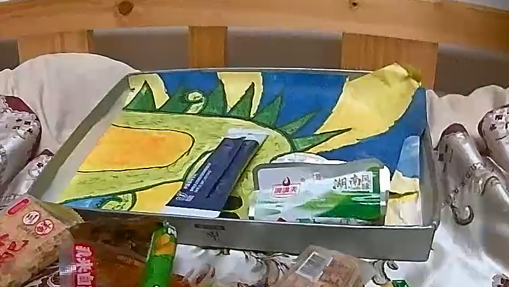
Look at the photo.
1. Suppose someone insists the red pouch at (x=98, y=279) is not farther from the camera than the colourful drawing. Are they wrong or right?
right
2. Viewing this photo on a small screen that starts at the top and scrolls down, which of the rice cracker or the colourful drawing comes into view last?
the rice cracker
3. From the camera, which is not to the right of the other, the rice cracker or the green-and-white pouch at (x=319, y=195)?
the rice cracker
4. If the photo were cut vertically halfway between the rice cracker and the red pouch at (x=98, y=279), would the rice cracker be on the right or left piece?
left
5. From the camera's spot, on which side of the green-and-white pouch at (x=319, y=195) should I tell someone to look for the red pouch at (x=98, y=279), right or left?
left
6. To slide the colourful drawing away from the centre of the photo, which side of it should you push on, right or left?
right
